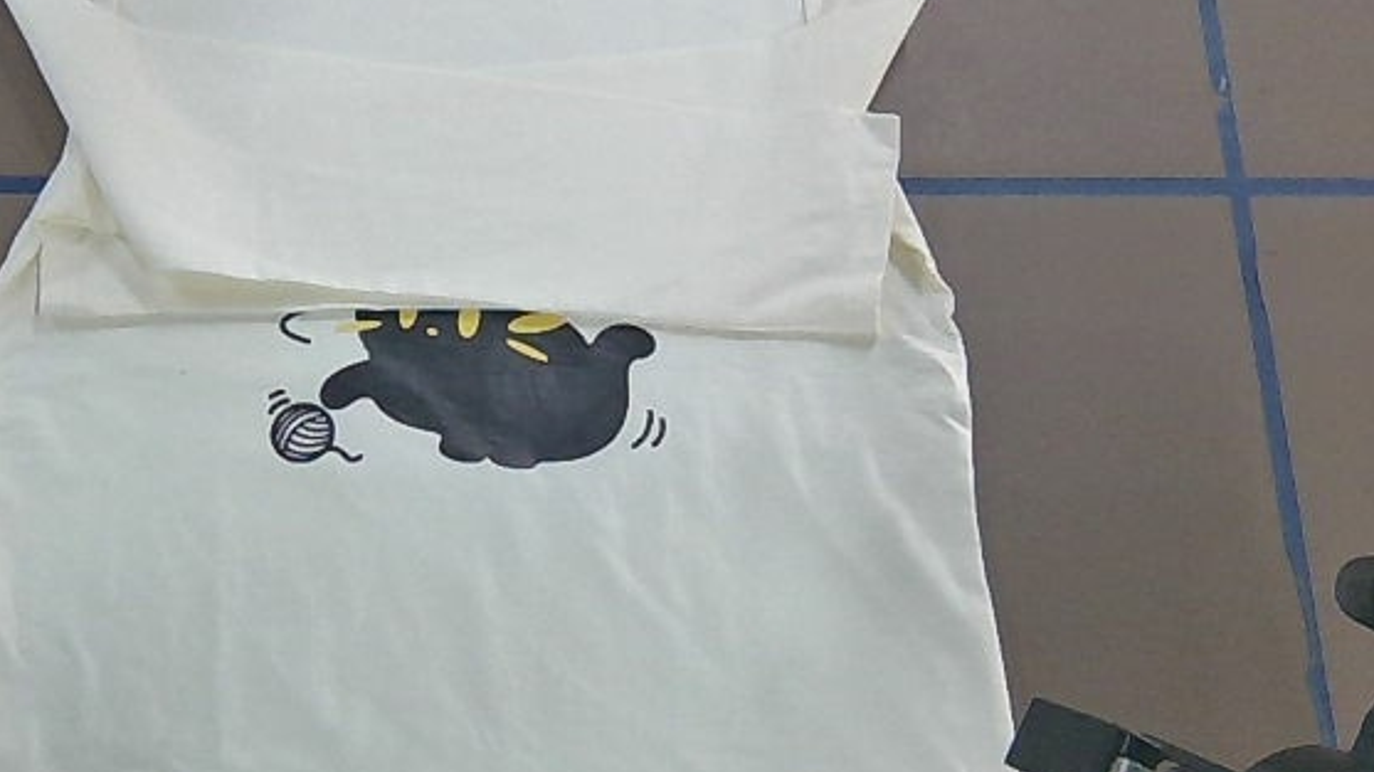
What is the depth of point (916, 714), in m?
0.798
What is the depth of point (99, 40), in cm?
89.9
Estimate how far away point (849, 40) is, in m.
0.902
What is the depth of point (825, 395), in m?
0.855
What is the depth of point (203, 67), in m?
0.920
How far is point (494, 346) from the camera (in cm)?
86.3
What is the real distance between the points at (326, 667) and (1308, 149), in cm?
57.5
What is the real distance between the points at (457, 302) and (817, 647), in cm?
24.4
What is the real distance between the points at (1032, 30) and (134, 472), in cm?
53.0
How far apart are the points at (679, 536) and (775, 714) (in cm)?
9.5
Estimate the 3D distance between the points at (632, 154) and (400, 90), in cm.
12.7
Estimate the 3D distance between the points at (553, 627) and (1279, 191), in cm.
44.4
